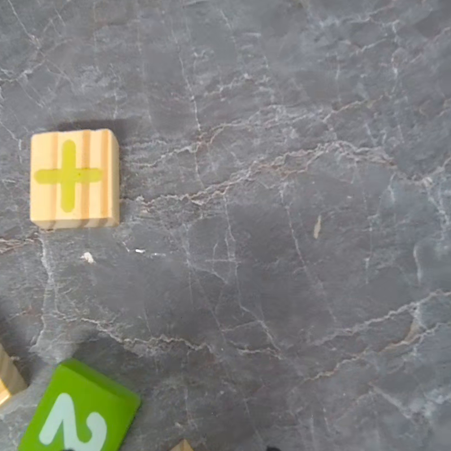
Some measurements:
Does the plus-sign block located at (72, 158) have a width larger than 0.02 metres? Return a boolean.
Answer:
true
From the camera, how far is the plus-sign block located at (72, 158)?
Answer:
0.133 metres
